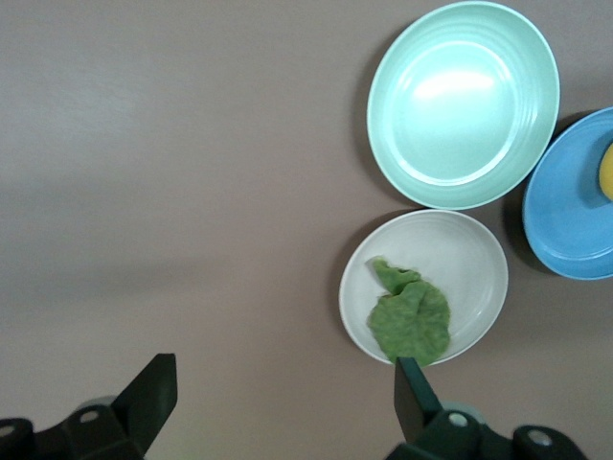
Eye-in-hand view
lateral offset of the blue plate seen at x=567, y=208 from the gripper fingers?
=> About 312 millimeters right.
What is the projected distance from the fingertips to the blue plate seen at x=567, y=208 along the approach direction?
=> Roughly 275 millimeters.
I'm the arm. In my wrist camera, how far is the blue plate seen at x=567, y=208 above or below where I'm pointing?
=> I'd say 69 millimeters up.
